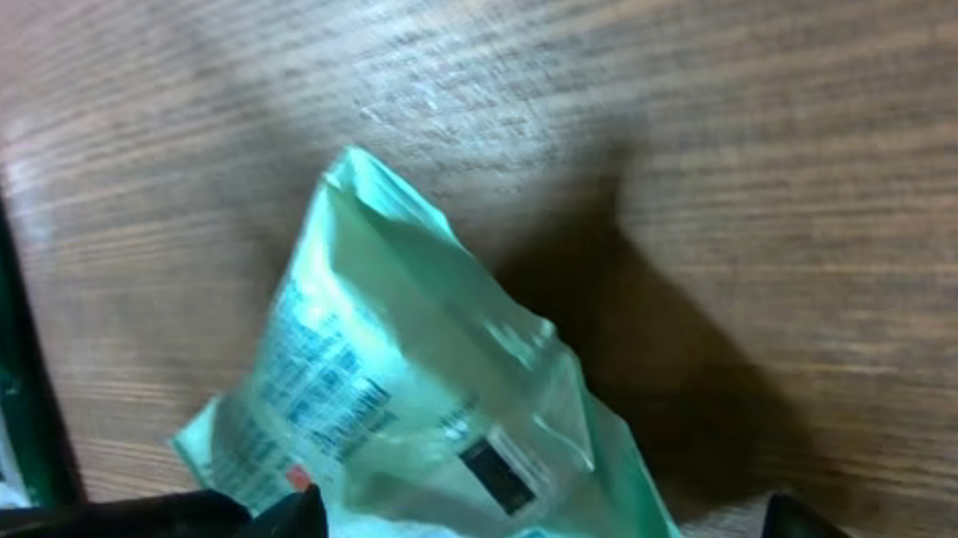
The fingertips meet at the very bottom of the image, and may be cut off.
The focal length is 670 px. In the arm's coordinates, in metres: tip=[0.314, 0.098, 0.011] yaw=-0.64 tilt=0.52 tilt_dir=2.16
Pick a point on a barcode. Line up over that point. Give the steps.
Barcode: pixel (482, 458)
Going straight down, the gripper lands at: (540, 526)
Gap right in the image ~ -0.003 m
Gap up in the image ~ 0.014 m
Image right, in the arm's axes = (cos(yaw), sin(yaw)) = (cos(-0.64), sin(-0.64)) = (0.802, -0.597)
Image up, in the arm's axes = (-sin(yaw), cos(yaw)) = (0.597, 0.802)
Move = gap right * image right + gap up * image up = -0.003 * (0.802, -0.597) + 0.014 * (0.597, 0.802) = (0.006, 0.013) m
New position = tip + move = (0.314, 0.098) + (0.006, 0.013) = (0.320, 0.111) m
Length of the move = sqrt(0.006**2 + 0.013**2) = 0.014 m
Lined up already (within 0.02 m)? 0.014 < 0.02, so yes
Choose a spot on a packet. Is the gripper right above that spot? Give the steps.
Packet: pixel (414, 405)
Going straight down, the gripper lands at: (540, 526)
Gap right in the image ~ -0.013 m
Gap up in the image ~ 0.020 m
Image right, in the arm's axes = (cos(yaw), sin(yaw)) = (cos(-0.64), sin(-0.64)) = (0.802, -0.597)
Image up, in the arm's axes = (-sin(yaw), cos(yaw)) = (0.597, 0.802)
Move = gap right * image right + gap up * image up = -0.013 * (0.802, -0.597) + 0.020 * (0.597, 0.802) = (0.002, 0.024) m
New position = tip + move = (0.314, 0.098) + (0.002, 0.024) = (0.316, 0.122) m
Length of the move = sqrt(0.002**2 + 0.024**2) = 0.024 m
Lined up (within 0.02 m)? 0.024 >= 0.02, so no
